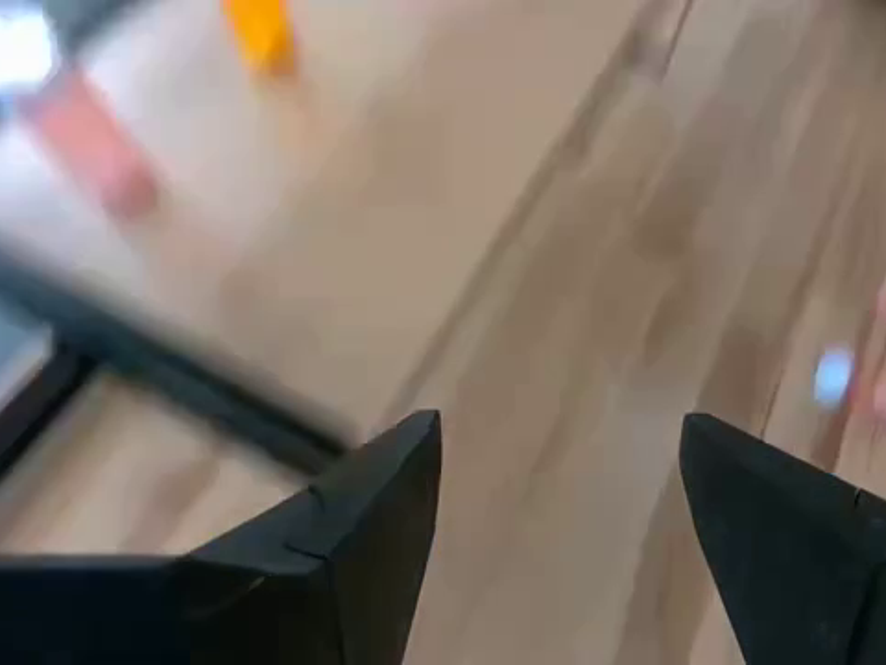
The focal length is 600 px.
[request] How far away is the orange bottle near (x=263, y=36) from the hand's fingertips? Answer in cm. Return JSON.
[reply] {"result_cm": 22.4}
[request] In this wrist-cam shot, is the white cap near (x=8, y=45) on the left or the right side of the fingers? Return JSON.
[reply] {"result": "left"}
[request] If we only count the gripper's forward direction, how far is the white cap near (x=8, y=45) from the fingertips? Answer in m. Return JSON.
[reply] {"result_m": 0.094}
